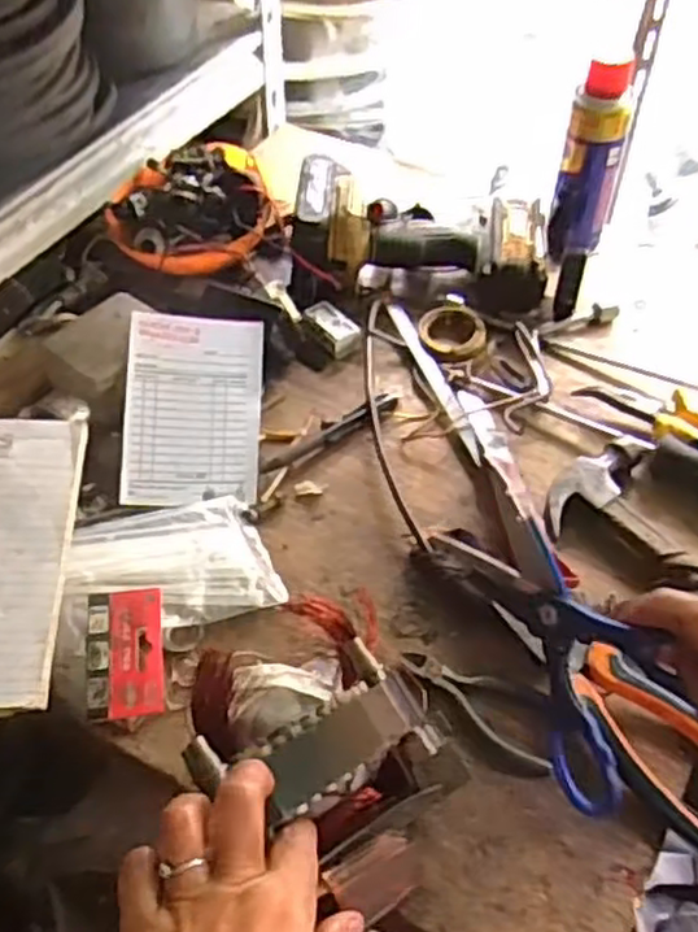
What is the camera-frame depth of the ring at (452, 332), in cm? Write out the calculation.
Edges: (418, 332), (487, 332)
True size parallel to the image plane ≈ 5.8 cm
Apparent size = 487 - 418 = 69 px
Focal length ≈ 890 px
Distance = focal length × true size / apparent size = 890 × 5.8 / 69 = 74.8 cm
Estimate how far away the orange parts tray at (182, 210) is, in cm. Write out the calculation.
Edges: (103, 212), (282, 212)
True size parallel to the image plane ≈ 15.8 cm
Apparent size = 282 - 103 = 179 px
Distance = focal length × true size / apparent size = 890 × 15.8 / 179 = 78.6 cm
